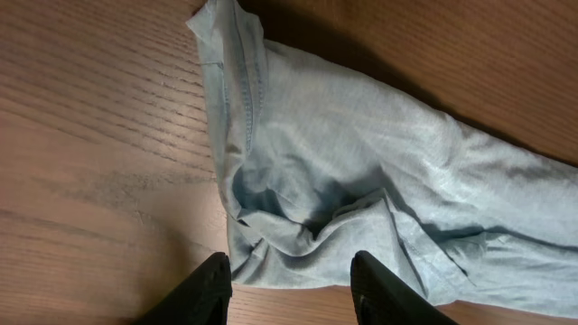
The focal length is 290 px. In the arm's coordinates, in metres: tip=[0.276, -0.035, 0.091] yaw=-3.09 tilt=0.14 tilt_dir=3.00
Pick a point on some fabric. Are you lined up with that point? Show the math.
Fabric: pixel (354, 171)
Where the gripper would land: (268, 143)
Error right in the image ~ 0.059 m
Error up in the image ~ -0.025 m
Image right, in the arm's axes = (cos(yaw), sin(yaw)) = (cos(-3.09), sin(-3.09)) = (-0.999, -0.052)
Image up, in the arm's axes = (-sin(yaw), cos(yaw)) = (0.052, -0.999)
Move = error right * image right + error up * image up = 0.059 * (-0.999, -0.052) + (-0.025) * (0.052, -0.999) = (-0.060, 0.022) m
Target = tip + move = (0.276, -0.035) + (-0.060, 0.022) = (0.216, -0.013) m
Distance to move = sqrt((-0.060)**2 + 0.022**2) = 0.064 m
Lined up (within 0.02 m)? 0.064 >= 0.02, so no
